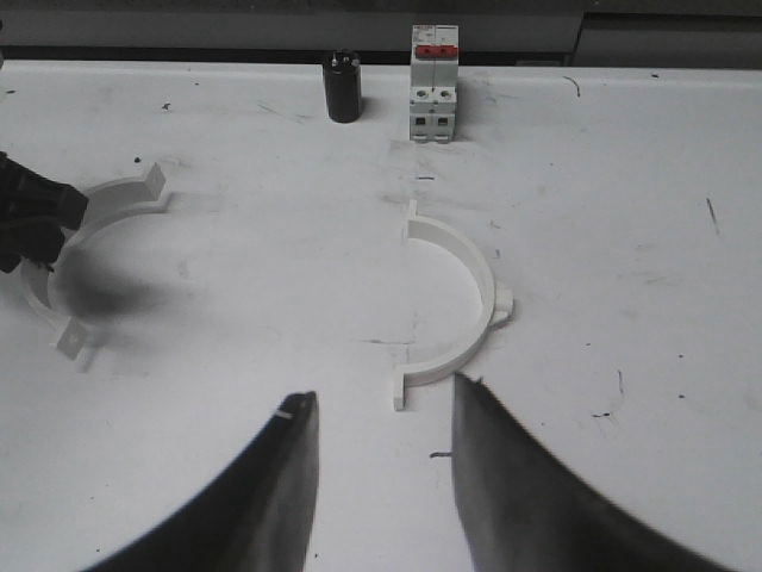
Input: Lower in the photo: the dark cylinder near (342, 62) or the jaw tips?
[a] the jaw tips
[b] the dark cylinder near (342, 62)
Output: [a] the jaw tips
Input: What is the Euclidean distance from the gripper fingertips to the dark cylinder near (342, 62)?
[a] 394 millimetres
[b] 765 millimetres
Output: [a] 394 millimetres
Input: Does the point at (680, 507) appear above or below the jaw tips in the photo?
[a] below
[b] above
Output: [a] below
